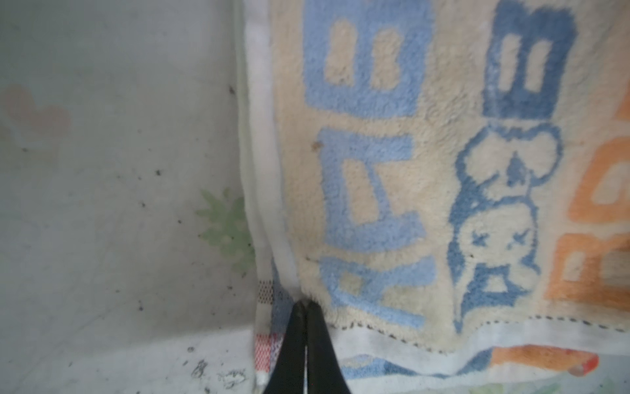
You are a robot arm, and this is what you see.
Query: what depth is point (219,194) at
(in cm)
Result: Its depth is about 7.9 centimetres.
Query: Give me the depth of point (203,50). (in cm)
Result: Around 6.7 centimetres.
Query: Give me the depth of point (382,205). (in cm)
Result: Around 7.9 centimetres.
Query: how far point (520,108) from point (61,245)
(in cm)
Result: I'd say 16.3 centimetres.
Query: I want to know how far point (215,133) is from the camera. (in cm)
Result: Somewhere near 7.4 centimetres.
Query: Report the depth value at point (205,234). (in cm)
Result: Depth: 8.2 centimetres.
